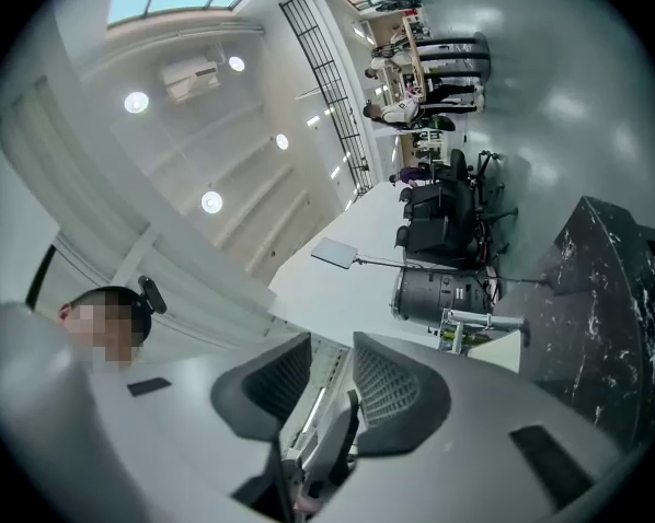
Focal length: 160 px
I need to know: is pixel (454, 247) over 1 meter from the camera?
yes
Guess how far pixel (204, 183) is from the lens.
3.70 meters
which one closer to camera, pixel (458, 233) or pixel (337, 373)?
pixel (458, 233)
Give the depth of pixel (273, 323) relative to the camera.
2.36 meters
